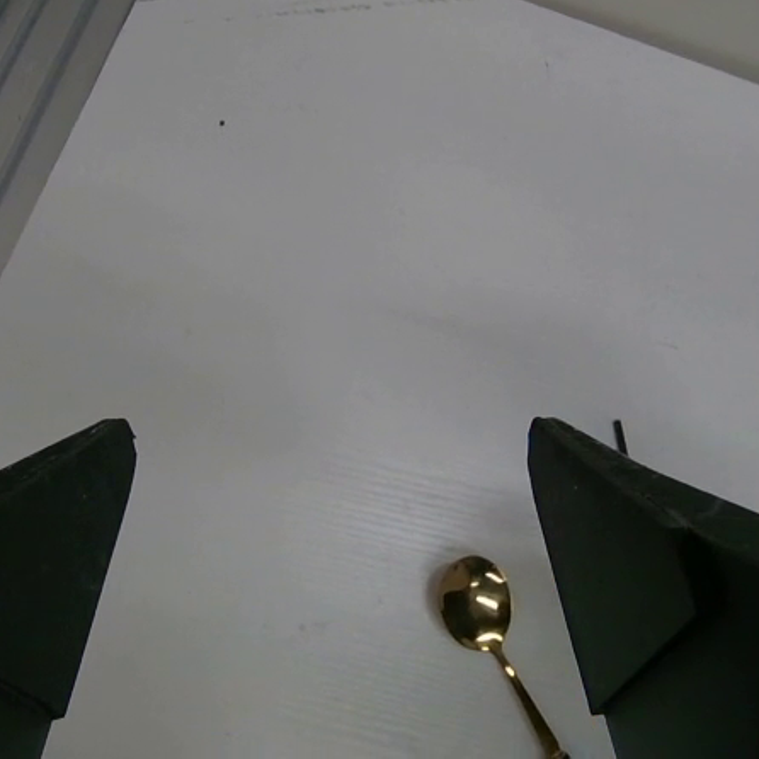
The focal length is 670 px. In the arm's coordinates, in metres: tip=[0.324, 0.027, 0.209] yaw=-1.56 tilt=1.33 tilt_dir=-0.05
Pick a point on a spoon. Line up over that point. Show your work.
Spoon: at (475, 601)
Where the gripper would land: (253, 559)
Error right in the image ~ 0.107 m
Error up in the image ~ -0.020 m
Image right, in the arm's axes = (cos(yaw), sin(yaw)) = (cos(-1.56), sin(-1.56)) = (0.011, -1.000)
Image up, in the arm's axes = (-sin(yaw), cos(yaw)) = (1.000, 0.011)
Move = error right * image right + error up * image up = 0.107 * (0.011, -1.000) + (-0.020) * (1.000, 0.011) = (-0.019, -0.107) m
Goal = tip + move = (0.324, 0.027) + (-0.019, -0.107) = (0.305, -0.080) m
Distance to move = sqrt((-0.019)**2 + (-0.107)**2) = 0.109 m
Lined up before moving (within 0.02 m)? 0.109 >= 0.02, so no
